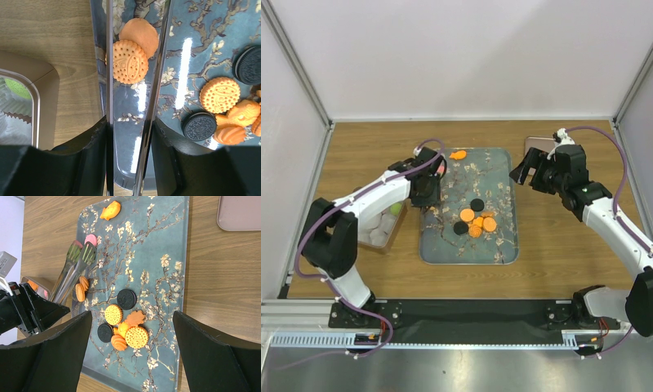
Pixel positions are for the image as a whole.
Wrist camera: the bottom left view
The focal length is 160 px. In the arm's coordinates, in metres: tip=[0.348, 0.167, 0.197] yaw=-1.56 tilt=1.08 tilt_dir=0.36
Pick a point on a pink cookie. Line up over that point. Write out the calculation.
Pink cookie: pixel (90, 239)
Going straight down, the gripper lands at: (184, 310)
Offset right in the image ≈ -0.234 m
Offset up in the image ≈ 0.190 m
Image right, in the arm's axes = (cos(yaw), sin(yaw)) = (cos(-1.56), sin(-1.56)) = (0.011, -1.000)
Image up, in the arm's axes = (-sin(yaw), cos(yaw)) = (1.000, 0.011)
Move = offset right × image right + offset up × image up = -0.234 × (0.011, -1.000) + 0.190 × (1.000, 0.011) = (0.187, 0.236) m
Goal = tip + move = (0.348, 0.167) + (0.187, 0.236) = (0.535, 0.403) m
Length of the move = √(0.187² + 0.236²) = 0.301 m
Lined up already (within 0.02 m)? 0.301 ≥ 0.02, so no
